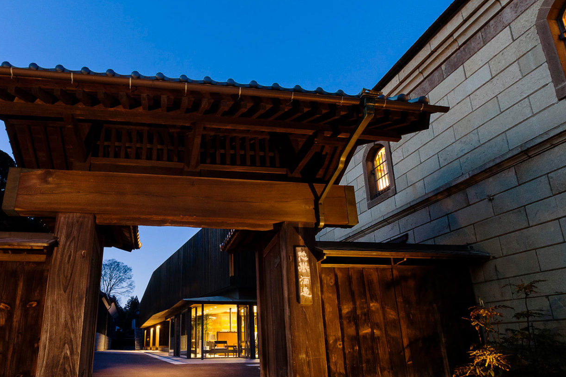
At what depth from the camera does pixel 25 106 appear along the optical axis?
196 inches

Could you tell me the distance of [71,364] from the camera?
199 inches

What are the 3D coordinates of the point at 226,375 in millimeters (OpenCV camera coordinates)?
(-1861, 5947, 12277)

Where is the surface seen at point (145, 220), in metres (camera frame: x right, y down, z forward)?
(-2.22, 0.51, 6.01)

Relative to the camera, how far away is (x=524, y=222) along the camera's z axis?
7.81 meters

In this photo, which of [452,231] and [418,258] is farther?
[452,231]

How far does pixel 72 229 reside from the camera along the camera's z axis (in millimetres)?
5599

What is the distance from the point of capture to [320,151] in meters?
6.87

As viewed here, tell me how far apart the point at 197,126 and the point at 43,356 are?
391cm

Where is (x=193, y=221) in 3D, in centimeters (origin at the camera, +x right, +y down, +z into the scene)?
(-150, 55, 631)

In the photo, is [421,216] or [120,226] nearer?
[120,226]

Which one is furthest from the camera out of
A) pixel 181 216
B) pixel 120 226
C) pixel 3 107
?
pixel 120 226

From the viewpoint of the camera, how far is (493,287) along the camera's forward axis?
8152mm

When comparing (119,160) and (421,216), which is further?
(421,216)

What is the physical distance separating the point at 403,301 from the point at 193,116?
16.6 feet

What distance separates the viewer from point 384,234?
1201 centimetres

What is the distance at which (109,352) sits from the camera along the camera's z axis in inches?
1172

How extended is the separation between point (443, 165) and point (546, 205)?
2814mm

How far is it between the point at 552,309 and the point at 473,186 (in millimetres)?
2769

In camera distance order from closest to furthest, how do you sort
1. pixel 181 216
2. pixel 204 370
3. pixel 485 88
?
pixel 181 216 → pixel 485 88 → pixel 204 370

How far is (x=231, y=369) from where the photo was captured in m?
14.4

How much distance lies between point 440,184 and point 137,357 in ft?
68.4

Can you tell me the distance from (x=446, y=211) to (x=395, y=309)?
329 cm
